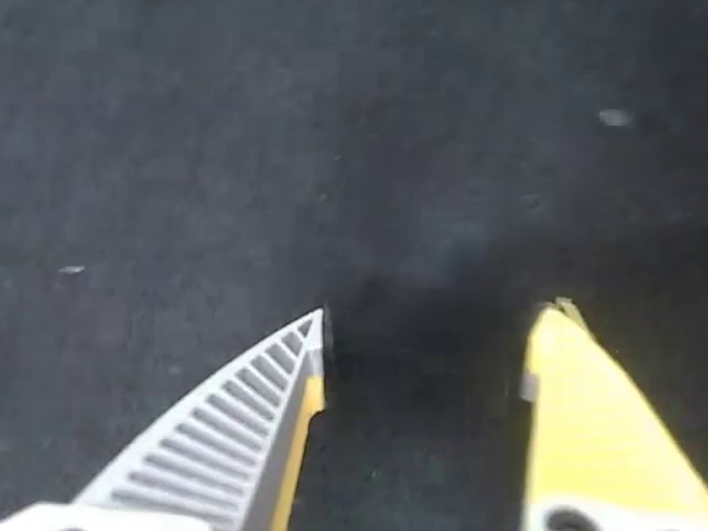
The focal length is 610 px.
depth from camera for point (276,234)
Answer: Depth: 12.3 cm.
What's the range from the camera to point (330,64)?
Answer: Roughly 11.5 cm from the viewpoint.
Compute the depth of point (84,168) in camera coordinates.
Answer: 12.0 cm or so.
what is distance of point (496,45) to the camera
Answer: Estimated at 11.3 cm.
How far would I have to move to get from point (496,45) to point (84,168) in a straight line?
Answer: Around 8.3 cm, point to point.
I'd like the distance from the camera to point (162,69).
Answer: Close to 11.5 cm.
